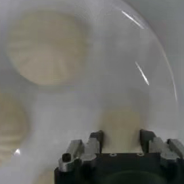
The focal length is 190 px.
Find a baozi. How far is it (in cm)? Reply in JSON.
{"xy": [46, 47], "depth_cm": 21.4}
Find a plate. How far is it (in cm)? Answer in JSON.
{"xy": [158, 69], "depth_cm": 24.1}
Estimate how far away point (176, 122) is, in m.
0.250
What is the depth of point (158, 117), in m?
0.251
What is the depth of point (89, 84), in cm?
23.6
